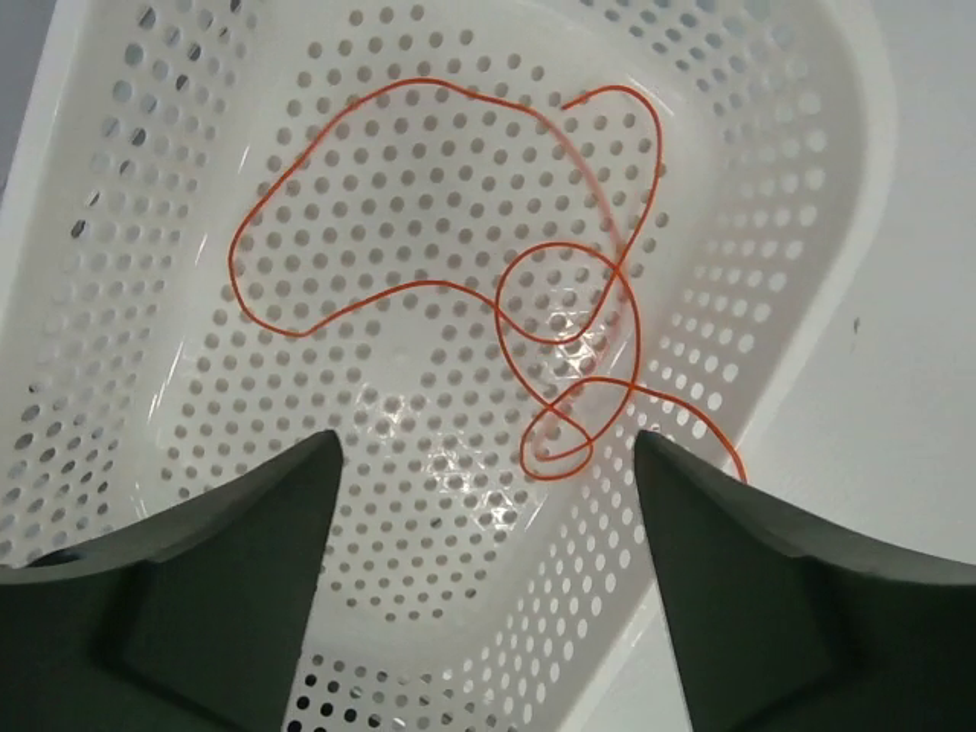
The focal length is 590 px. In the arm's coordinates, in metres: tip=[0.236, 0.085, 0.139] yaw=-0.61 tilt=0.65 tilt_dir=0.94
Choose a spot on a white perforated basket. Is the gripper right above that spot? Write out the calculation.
White perforated basket: at (479, 590)
Spot straight below the gripper: (462, 355)
Offset right in the image: about 0.009 m
Offset up in the image: about -0.126 m
Image right, in the arm's axes = (cos(yaw), sin(yaw)) = (cos(-0.61), sin(-0.61)) = (0.820, -0.573)
Image up, in the arm's axes = (-sin(yaw), cos(yaw)) = (0.573, 0.820)
Move = offset right * image right + offset up * image up = 0.009 * (0.820, -0.573) + (-0.126) * (0.573, 0.820) = (-0.065, -0.108) m
Target = tip + move = (0.236, 0.085) + (-0.065, -0.108) = (0.171, -0.023) m
Length of the move = sqrt((-0.065)^2 + (-0.108)^2) = 0.126 m
Lined up (within 0.02 m)? 0.126 >= 0.02, so no
